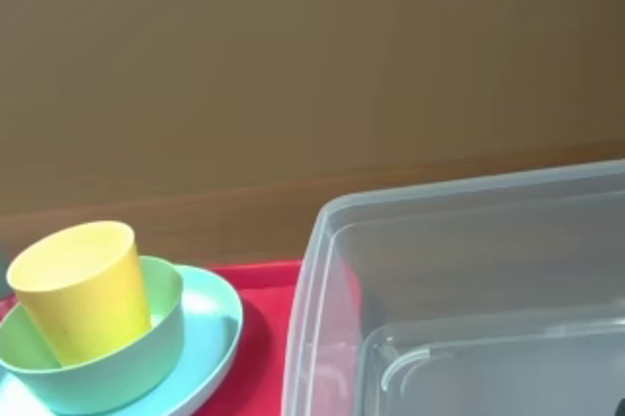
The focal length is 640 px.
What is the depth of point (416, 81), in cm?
58.4
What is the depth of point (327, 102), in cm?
60.5
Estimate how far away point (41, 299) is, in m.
0.342
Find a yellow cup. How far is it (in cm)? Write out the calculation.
Location: (77, 282)
Opposite edges: (29, 314), (140, 269)
Apparent size = √((140 − 29)² + (314 − 269)²) = 120 px
Physical size ≈ 6.4 cm
Distance = focal length × physical size / apparent size = 640 × 6.4 / 120 = 34.1 cm
